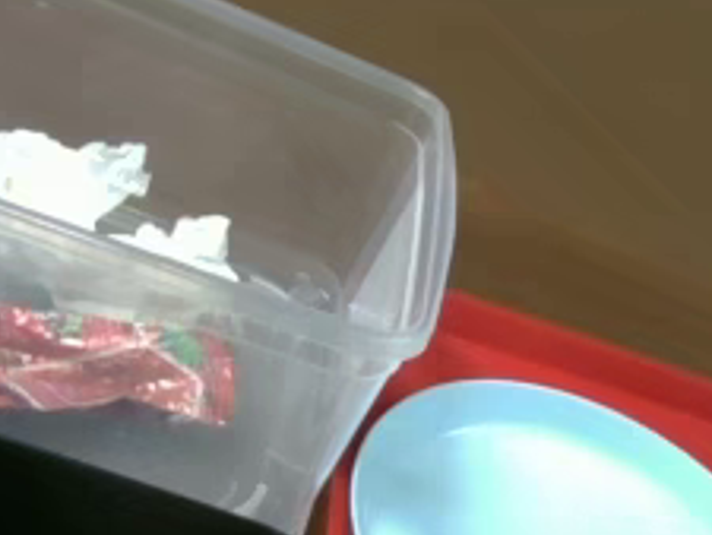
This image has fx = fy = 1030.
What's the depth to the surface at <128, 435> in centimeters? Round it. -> It's about 27 cm away.
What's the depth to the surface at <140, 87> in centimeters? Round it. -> It's about 41 cm away.
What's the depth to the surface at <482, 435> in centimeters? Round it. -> It's about 40 cm away.
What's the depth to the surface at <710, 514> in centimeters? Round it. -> It's about 40 cm away.
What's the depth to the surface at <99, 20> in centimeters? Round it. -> It's about 40 cm away.
